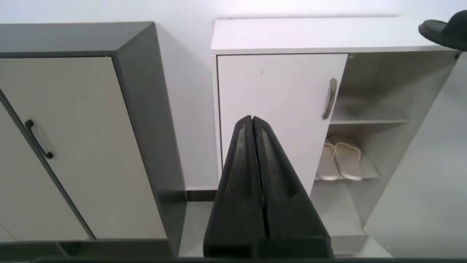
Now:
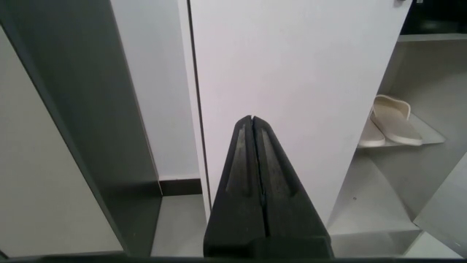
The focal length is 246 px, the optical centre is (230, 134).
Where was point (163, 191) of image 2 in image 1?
[188, 197]
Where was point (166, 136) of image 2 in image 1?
[193, 160]
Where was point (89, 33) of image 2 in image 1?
[158, 109]
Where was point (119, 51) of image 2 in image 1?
[169, 110]
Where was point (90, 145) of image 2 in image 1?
[157, 174]
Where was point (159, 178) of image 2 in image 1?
[186, 188]
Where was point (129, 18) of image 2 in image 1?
[177, 89]
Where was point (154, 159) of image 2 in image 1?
[183, 175]
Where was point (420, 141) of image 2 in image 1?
[360, 177]
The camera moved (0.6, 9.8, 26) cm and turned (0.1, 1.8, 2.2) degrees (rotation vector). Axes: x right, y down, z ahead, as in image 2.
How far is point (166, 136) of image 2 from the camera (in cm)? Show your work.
Same point in image 1: (193, 160)
Lens distortion: small
With the camera's turn undone = (193, 160) rotated by (-0.1, -1.8, -2.2) degrees = (186, 162)
Disparity in y = 162 − 136 = 26 px
Pixels from centre = 162 − 134 = 28 px
Depth = (focal length × move down − pixels from centre × move ahead) / disparity = (246 × 9.8 − 28 × 26) / 26 = (2410.8 − 728) / 26 = 1682.8 / 26 = 64.7 cm
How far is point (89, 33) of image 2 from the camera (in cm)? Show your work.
Same point in image 1: (158, 109)
Lens distortion: small
With the camera's turn undone = (158, 109) rotated by (-0.1, -1.8, -2.2) degrees = (149, 112)
Disparity in y = 112 − 33 = 79 px
Pixels from centre = 112 − 134 = -22 px
Depth = (focal length × move down − pixels from centre × move ahead) / disparity = (246 × 9.8 − (-22) × 26) / 79 = (2410.8 − (-572)) / 79 = 2982.8 / 79 = 37.8 cm
